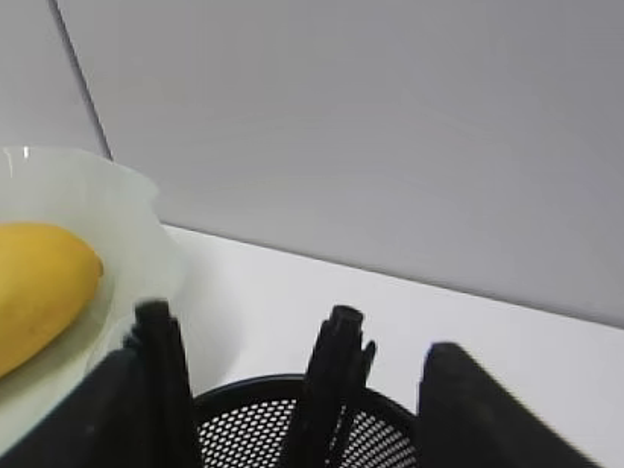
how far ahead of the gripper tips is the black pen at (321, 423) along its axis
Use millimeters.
approximately 32 millimeters
